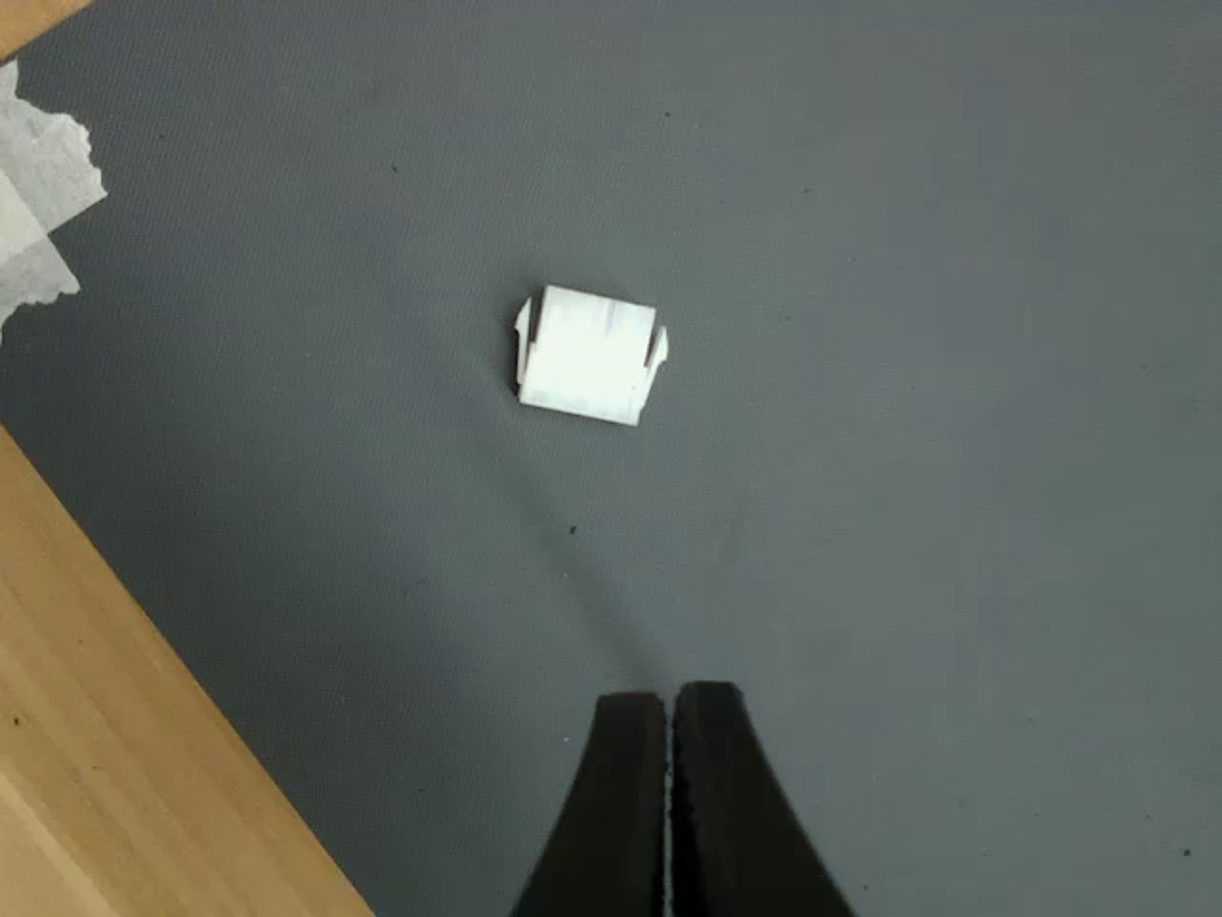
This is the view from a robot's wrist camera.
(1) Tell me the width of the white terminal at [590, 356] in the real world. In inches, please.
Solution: Around 1.2 inches
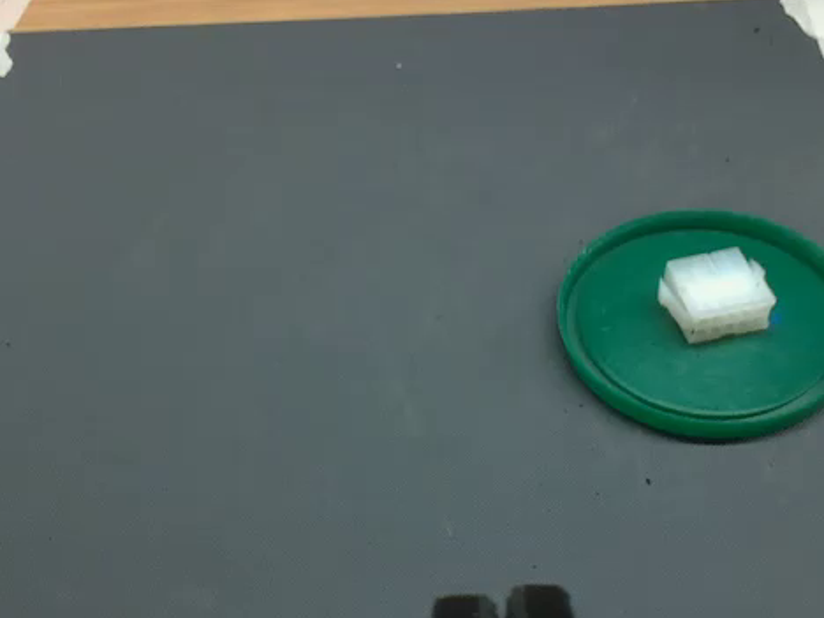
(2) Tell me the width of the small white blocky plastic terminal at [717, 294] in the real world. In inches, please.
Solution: Around 1.2 inches
